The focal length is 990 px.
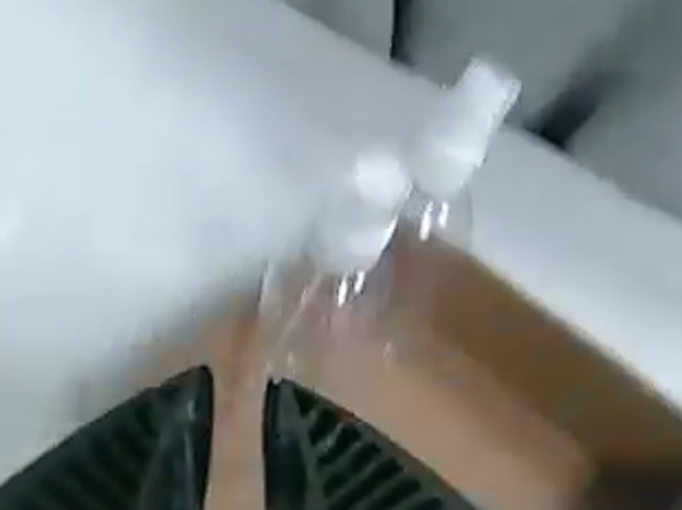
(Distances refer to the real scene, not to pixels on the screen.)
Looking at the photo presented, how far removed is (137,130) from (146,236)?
6.3 cm

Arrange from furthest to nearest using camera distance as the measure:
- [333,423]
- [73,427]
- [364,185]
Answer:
[73,427] > [364,185] > [333,423]

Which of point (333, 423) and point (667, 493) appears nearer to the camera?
point (333, 423)

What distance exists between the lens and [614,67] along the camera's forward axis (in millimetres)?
472

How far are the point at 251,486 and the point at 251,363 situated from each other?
46 mm

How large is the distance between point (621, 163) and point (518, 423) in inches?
6.50

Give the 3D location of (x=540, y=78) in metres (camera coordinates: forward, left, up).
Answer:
(0.501, -0.099, 0.088)

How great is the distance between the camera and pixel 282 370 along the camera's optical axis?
0.38 m

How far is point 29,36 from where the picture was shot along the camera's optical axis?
0.48 m

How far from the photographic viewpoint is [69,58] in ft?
1.57

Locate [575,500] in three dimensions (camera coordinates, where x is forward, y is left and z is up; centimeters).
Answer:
(38.2, -8.8, -9.3)

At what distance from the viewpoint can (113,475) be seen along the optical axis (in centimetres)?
10.9

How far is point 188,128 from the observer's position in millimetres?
465

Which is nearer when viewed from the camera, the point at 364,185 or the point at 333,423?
the point at 333,423

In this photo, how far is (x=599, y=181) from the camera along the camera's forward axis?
0.50 m

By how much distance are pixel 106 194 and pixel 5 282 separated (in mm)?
62

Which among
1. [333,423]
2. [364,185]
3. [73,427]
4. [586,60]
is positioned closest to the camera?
[333,423]

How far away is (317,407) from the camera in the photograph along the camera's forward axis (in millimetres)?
126

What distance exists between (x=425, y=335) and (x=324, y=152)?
0.369 ft

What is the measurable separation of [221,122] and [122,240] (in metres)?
0.09

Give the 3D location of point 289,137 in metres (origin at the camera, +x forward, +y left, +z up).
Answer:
(0.473, 0.025, 0.056)

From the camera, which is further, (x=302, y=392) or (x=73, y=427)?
(x=73, y=427)

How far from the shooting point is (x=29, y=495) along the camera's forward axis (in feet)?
0.34
